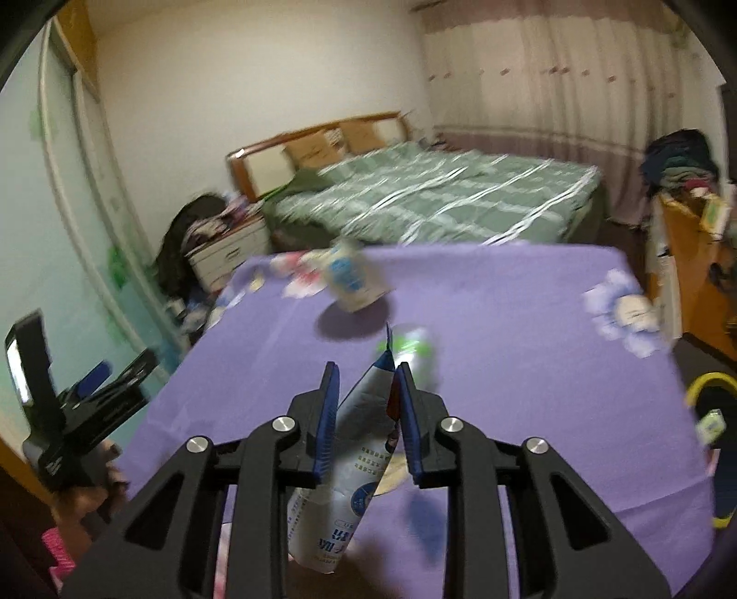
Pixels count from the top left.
What is the true 3D distance from the point at [556, 370] to the point at [603, 307]?
Roughly 121 mm.
How much distance separates the camera from the point at [603, 307]?
Depth: 243 mm.
What's the depth of the point at [556, 370] in this frame?
211 mm.
Identify whichever of the point at [280, 95] and the point at [381, 372] lies farther from the camera.
the point at [280, 95]
How far is the point at [558, 99] from where the picture was taken?
Estimated at 1683 mm.
I need to know which is nearer the camera, the point at [543, 367] or the point at [527, 414].
The nearer one is the point at [527, 414].
